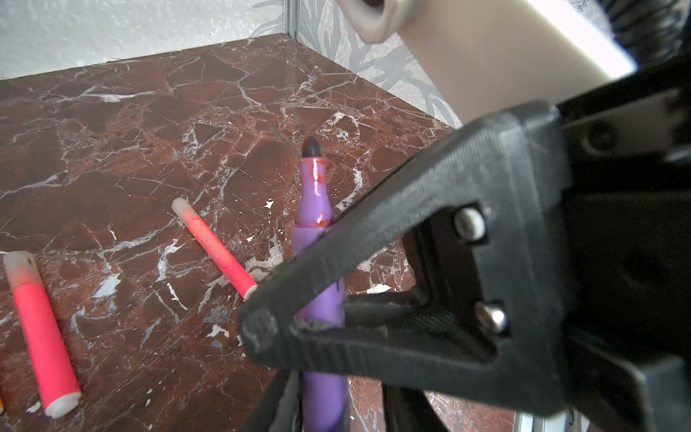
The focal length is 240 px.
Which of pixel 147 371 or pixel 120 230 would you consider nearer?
pixel 147 371

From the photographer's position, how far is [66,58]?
1.285ft

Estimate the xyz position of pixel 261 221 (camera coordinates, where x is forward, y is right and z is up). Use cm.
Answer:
(27.7, -9.5, -0.7)

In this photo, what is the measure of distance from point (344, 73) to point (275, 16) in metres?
0.275

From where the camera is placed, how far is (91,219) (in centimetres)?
23.9

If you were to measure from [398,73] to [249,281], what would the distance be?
1.883ft

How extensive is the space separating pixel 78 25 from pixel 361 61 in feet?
1.757

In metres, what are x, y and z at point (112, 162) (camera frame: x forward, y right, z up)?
(0.284, -0.273, 0.057)

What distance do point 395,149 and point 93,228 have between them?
395mm

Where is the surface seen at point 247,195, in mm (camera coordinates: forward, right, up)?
(295, -118, 22)

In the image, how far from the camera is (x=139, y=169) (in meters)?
0.286

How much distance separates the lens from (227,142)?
13.56 inches

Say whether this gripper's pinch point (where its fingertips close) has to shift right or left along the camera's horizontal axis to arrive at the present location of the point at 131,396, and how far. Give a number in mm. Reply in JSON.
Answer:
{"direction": "left", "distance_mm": 148}

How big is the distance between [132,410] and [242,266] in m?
0.116

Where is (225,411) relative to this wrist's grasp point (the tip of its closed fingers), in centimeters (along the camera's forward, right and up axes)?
(8.0, -8.5, -8.1)

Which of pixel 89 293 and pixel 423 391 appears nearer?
pixel 423 391

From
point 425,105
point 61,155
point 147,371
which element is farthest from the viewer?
point 425,105

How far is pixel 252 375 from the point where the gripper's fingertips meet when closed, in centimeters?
13.7

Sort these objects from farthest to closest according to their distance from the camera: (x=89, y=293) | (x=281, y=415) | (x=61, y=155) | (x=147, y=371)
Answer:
(x=61, y=155) > (x=89, y=293) > (x=147, y=371) > (x=281, y=415)

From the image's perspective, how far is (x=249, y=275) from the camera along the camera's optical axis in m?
0.237

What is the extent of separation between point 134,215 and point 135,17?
16.07 inches

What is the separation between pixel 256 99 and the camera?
0.424 m

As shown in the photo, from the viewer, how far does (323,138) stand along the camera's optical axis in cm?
39.6

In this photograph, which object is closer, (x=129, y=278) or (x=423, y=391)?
(x=423, y=391)

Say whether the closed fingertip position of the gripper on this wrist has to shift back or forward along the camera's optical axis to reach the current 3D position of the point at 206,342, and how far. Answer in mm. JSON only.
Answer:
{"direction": "forward", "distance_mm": 103}

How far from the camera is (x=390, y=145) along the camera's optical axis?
421 mm

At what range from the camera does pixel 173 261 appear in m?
0.230
